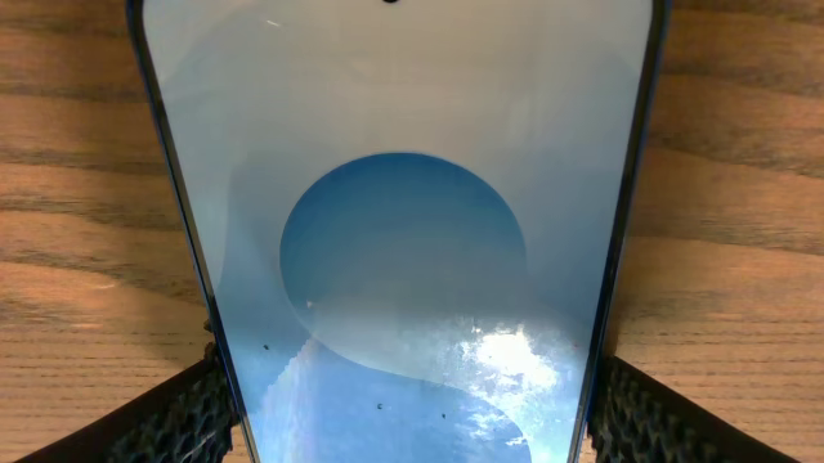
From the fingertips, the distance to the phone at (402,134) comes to 5.7 cm.
